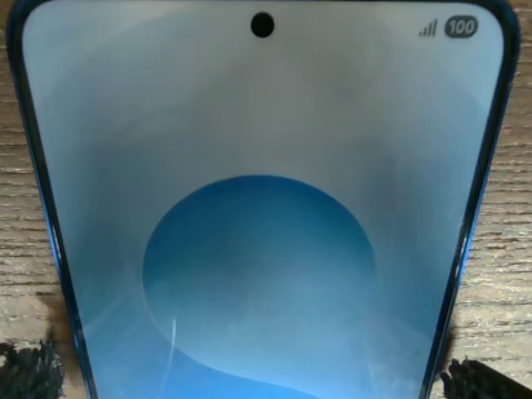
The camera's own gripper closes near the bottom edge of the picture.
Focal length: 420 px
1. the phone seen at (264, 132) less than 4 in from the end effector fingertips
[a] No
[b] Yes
[b]
